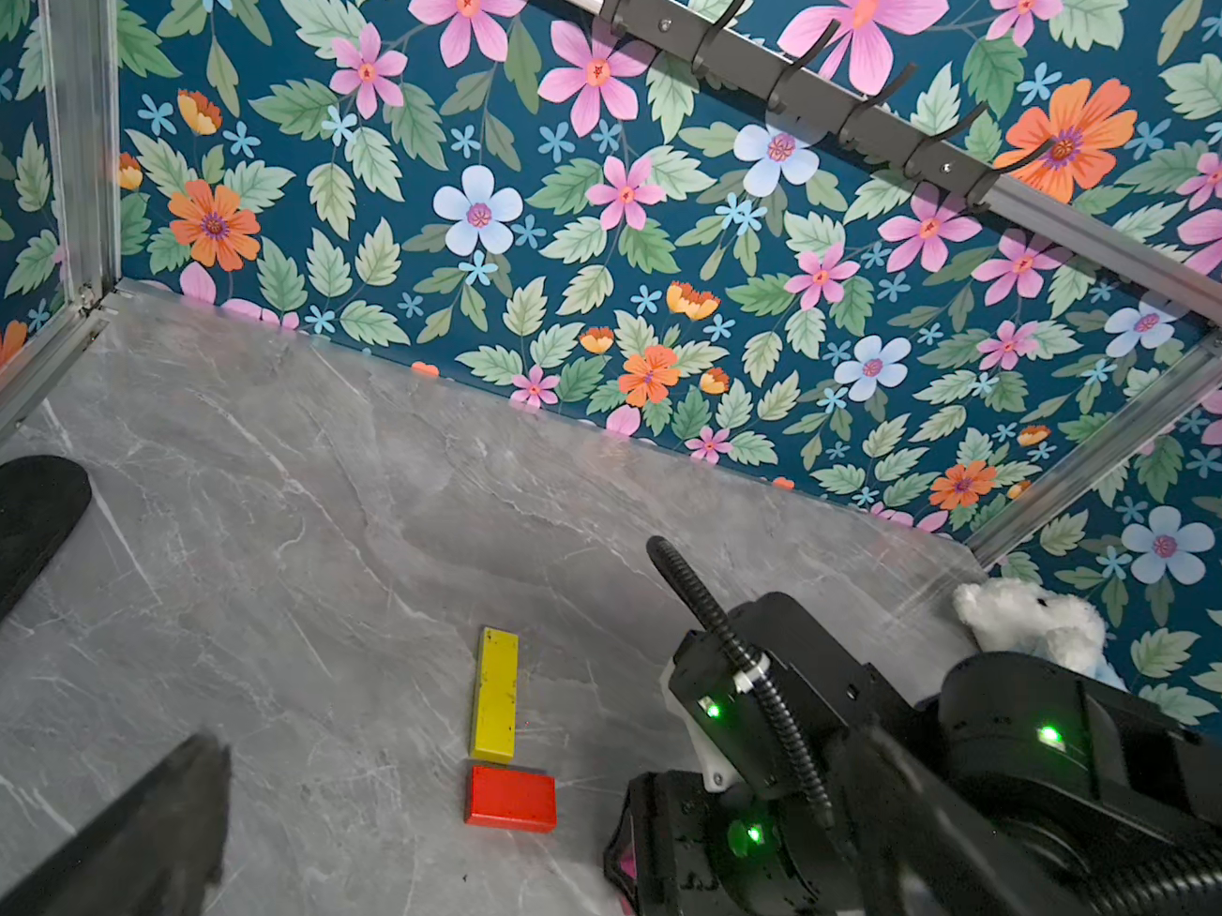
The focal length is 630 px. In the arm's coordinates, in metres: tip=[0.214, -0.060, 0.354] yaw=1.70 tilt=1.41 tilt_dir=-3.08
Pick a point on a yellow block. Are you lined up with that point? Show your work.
Yellow block: at (493, 717)
Where the gripper would land if lowered straight down: below the image
Offset right in the image ≈ 0.093 m
Offset up in the image ≈ 0.188 m
Image right, in the arm's axes = (cos(yaw), sin(yaw)) = (cos(1.70), sin(1.70)) = (-0.129, 0.992)
Image up, in the arm's axes = (-sin(yaw), cos(yaw)) = (-0.992, -0.129)
Move = offset right × image right + offset up × image up = 0.093 × (-0.129, 0.992) + 0.188 × (-0.992, -0.129) = (-0.198, 0.068) m
New position = tip + move = (0.214, -0.060) + (-0.198, 0.068) = (0.016, 0.008) m
Distance to move = √((-0.198)² + 0.068²) = 0.209 m
Lined up (within 0.02 m)? 0.209 ≥ 0.02, so no
